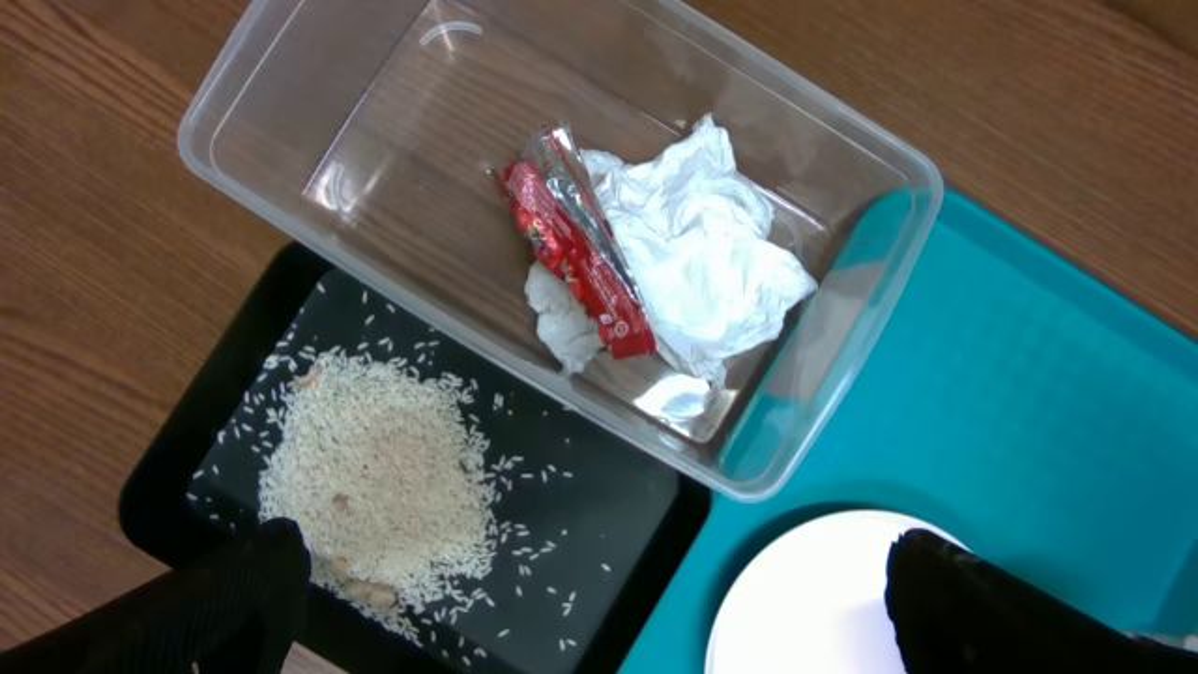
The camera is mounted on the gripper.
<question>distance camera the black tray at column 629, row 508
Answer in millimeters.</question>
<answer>around 362 mm</answer>
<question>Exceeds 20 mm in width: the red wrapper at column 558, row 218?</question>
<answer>yes</answer>
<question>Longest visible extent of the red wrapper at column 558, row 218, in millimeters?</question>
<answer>around 122 mm</answer>
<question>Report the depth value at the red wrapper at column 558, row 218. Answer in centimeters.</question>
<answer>around 32.5 cm</answer>
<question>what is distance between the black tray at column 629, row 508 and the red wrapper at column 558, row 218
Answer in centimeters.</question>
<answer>around 17.4 cm</answer>
